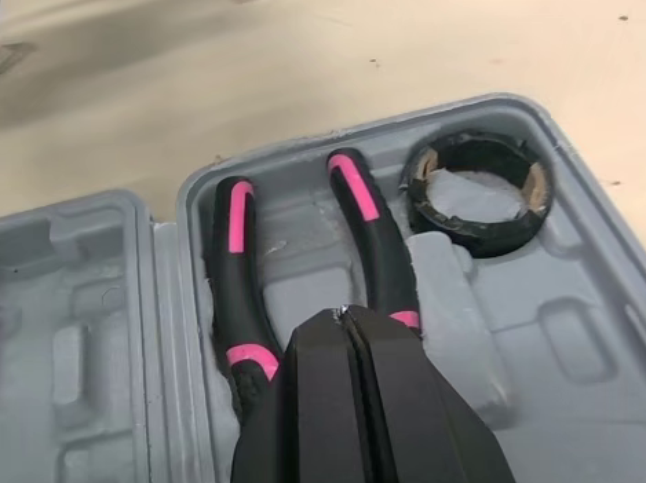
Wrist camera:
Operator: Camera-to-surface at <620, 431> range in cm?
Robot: Roughly 13.0 cm
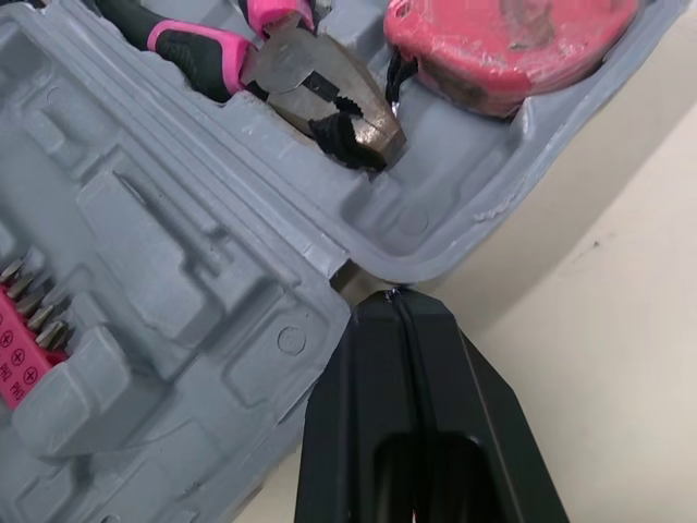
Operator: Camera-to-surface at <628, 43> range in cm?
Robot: Roughly 10.6 cm
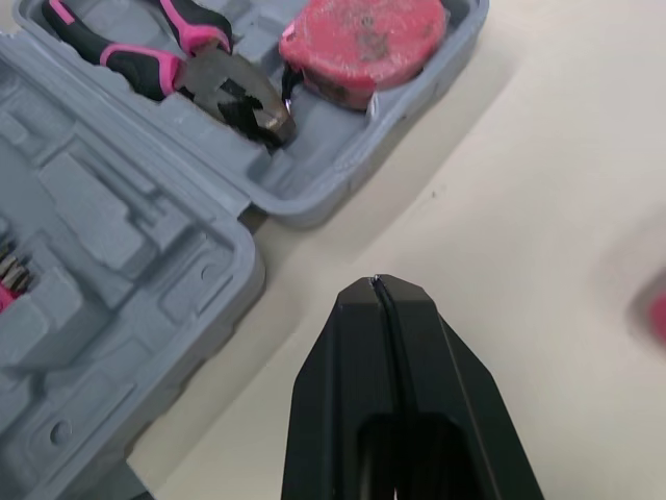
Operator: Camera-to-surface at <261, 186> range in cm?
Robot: Roughly 15.2 cm
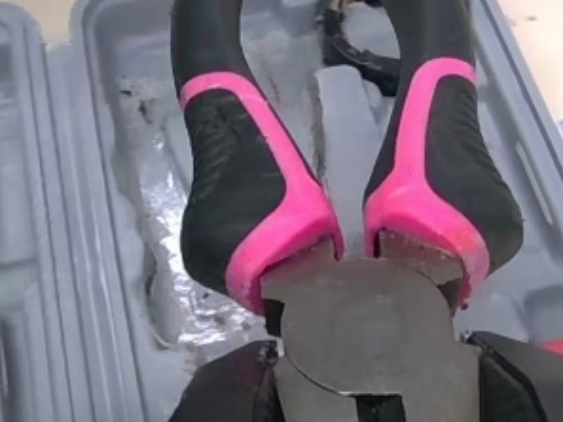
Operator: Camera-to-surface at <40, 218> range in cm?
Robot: Roughly 19.6 cm
